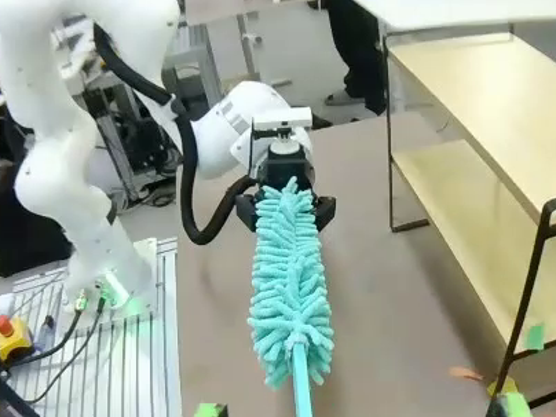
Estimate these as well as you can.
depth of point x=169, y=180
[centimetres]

About 276.4 centimetres

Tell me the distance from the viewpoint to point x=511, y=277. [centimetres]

About 53.5 centimetres

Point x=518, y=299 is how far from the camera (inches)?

About 20.0 inches

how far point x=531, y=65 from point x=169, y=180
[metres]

About 2.391 metres

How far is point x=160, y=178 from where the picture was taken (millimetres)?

About 2654 millimetres

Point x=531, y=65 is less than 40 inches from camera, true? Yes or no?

Yes

